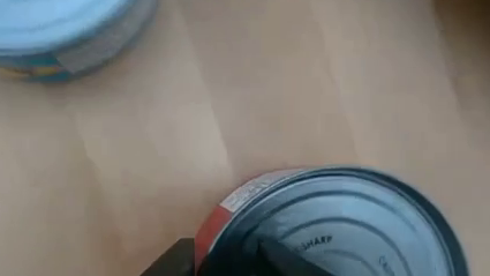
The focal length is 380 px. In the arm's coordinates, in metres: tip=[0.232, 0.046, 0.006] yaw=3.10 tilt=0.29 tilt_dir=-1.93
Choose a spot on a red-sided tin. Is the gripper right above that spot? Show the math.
Red-sided tin: at (368, 250)
Going straight down, the gripper lands at: (230, 254)
Offset right in the image ≈ 0.035 m
Offset up in the image ≈ 0.003 m
Image right, in the arm's axes = (cos(yaw), sin(yaw)) = (cos(3.10), sin(3.10)) = (-0.999, 0.042)
Image up, in the arm's axes = (-sin(yaw), cos(yaw)) = (-0.042, -0.999)
Move = offset right * image right + offset up * image up = 0.035 * (-0.999, 0.042) + 0.003 * (-0.042, -0.999) = (-0.035, -0.002) m
New position = tip + move = (0.232, 0.046) + (-0.035, -0.002) = (0.197, 0.044) m
Length of the move = sqrt((-0.035)^2 + (-0.002)^2) = 0.035 m
Lined up (within 0.02 m)? 0.035 >= 0.02, so no
